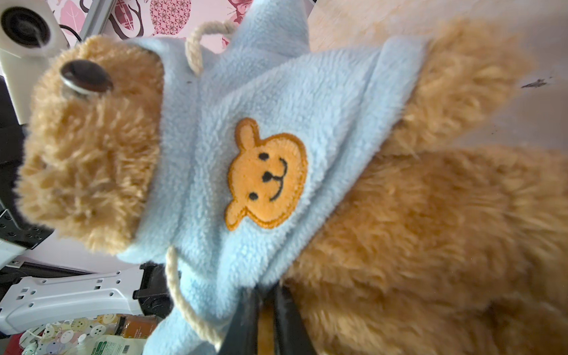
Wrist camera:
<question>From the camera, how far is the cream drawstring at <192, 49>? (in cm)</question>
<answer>I'd say 8.7 cm.</answer>
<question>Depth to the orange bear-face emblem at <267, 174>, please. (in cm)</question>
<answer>Maybe 7.7 cm.</answer>
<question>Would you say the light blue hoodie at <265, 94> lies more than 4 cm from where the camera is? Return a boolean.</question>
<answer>true</answer>
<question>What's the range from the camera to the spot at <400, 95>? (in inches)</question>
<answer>The camera is 2.5 in from the spot at <400, 95>.</answer>
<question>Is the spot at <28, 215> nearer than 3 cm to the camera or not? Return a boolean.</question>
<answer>false</answer>
